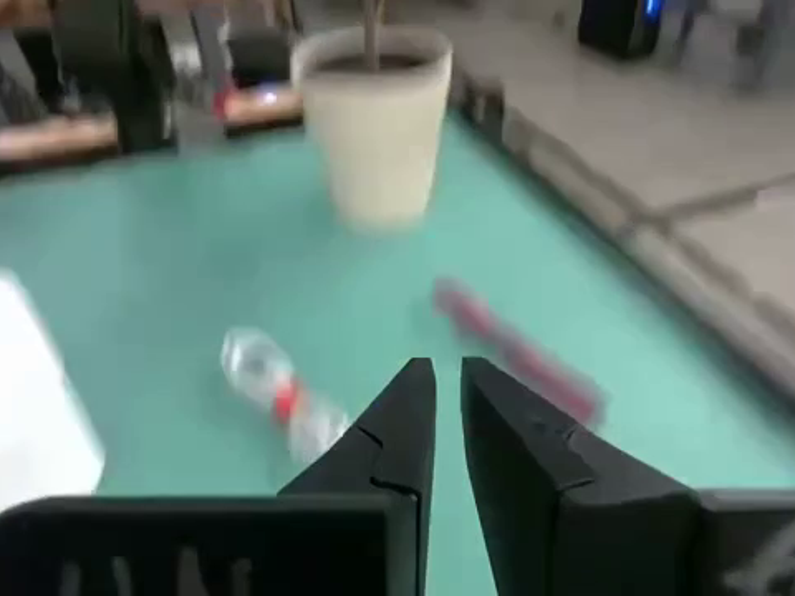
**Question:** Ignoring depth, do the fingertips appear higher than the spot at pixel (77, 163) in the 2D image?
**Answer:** no

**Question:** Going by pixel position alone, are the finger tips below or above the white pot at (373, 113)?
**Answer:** below

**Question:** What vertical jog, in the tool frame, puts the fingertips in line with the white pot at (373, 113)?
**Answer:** up: 4.1 centimetres

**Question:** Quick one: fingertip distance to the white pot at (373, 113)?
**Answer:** approx. 34.4 centimetres

